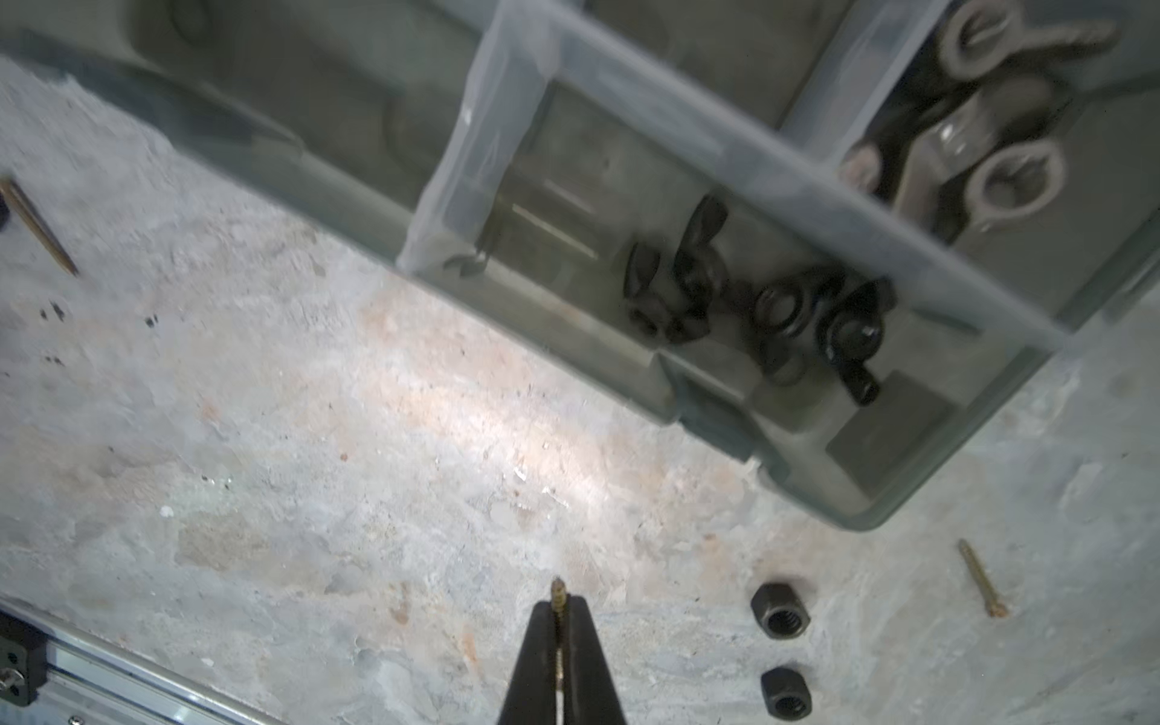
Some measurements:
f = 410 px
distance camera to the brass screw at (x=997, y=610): 179 millimeters
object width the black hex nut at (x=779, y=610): 21 millimeters
